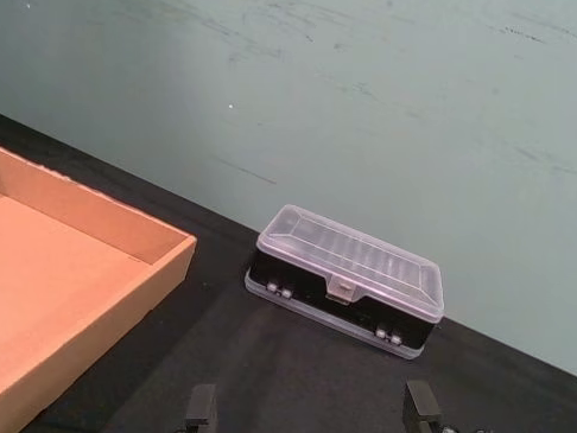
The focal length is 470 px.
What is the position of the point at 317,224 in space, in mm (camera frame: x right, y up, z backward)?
(26, -8, -420)

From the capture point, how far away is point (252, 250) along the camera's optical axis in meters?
0.443

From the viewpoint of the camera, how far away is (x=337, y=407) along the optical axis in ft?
0.989

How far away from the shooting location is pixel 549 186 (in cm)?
62.4

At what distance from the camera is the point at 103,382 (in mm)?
256

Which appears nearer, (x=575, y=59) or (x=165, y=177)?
(x=575, y=59)

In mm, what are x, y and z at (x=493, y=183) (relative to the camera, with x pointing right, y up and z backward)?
(279, 45, -646)

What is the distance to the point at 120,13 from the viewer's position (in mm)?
741

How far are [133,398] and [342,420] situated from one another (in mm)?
130

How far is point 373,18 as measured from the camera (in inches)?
24.79

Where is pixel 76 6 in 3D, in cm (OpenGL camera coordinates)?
(-34.6, 34.3, -76.1)

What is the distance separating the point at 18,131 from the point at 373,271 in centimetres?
40.6

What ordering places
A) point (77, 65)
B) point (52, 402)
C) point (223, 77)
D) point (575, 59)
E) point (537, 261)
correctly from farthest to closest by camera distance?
point (77, 65) > point (223, 77) > point (537, 261) > point (575, 59) > point (52, 402)

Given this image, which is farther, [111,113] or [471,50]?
[111,113]

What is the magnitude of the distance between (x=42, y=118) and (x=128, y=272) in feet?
2.126

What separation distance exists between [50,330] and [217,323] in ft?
0.365

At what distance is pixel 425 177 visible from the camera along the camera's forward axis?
0.672 metres

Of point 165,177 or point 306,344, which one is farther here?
point 165,177

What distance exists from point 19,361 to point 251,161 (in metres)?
0.537

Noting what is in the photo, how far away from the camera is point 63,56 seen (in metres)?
0.799

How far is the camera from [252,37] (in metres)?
0.689

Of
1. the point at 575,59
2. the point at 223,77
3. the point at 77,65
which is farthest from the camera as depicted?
the point at 77,65

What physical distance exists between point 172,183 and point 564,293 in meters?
0.630
